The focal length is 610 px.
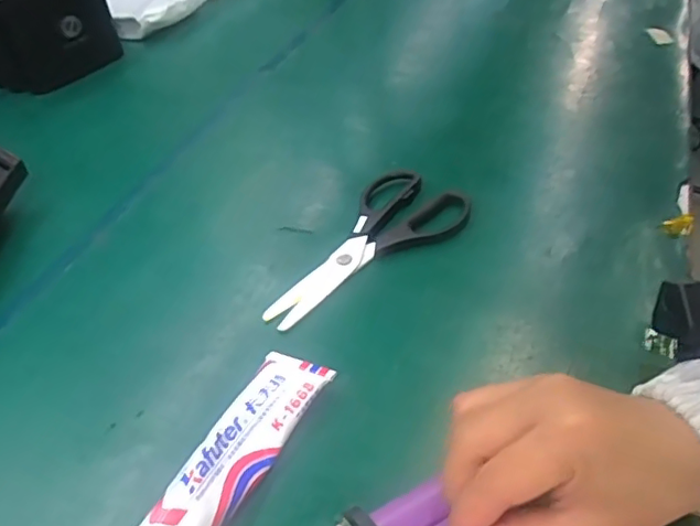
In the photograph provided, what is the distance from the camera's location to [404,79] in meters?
0.696

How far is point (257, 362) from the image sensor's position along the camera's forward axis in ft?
1.314

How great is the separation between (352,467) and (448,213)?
218 millimetres

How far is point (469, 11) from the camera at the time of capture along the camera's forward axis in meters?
0.776

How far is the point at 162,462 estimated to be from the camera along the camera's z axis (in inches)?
14.17

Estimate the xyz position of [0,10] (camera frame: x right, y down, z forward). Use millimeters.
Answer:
(-383, -277, 668)

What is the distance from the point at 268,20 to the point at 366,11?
144 millimetres

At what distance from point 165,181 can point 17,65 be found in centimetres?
31.0

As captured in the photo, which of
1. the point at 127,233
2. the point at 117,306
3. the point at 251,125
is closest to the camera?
the point at 117,306

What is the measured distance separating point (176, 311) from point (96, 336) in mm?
57

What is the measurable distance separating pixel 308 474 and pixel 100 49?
0.614m

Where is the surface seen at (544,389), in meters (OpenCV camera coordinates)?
(0.085, 0.055, 0.269)

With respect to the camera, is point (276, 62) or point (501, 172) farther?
point (276, 62)

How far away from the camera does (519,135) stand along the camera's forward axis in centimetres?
58.4

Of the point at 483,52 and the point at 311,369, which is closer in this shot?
the point at 311,369

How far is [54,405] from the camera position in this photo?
0.401m

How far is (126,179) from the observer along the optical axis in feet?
1.861

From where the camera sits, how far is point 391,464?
34.7 centimetres

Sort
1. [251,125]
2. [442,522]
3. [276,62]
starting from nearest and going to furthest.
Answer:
[442,522] → [251,125] → [276,62]

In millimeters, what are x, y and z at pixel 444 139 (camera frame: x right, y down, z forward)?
(93, -121, 593)

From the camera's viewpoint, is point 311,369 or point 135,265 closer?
point 311,369

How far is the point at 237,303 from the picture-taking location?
0.454 metres

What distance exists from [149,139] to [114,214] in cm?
12.0
